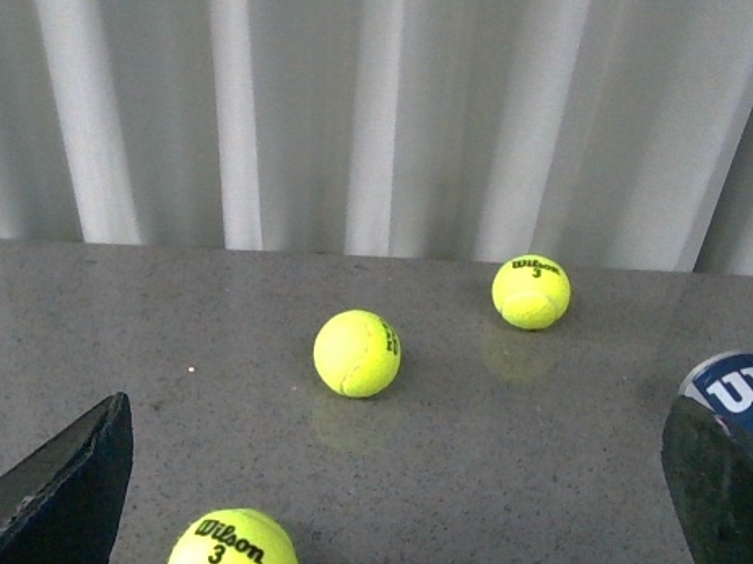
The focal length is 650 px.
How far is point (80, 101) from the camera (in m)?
0.622
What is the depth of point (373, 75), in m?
0.609
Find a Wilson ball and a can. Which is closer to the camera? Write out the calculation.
Wilson ball: pixel (531, 285), depth ≈ 57.3 cm
Can: pixel (744, 386), depth ≈ 37.8 cm
Comparison: 37.8 < 57.3
Answer: can
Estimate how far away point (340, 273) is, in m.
0.675
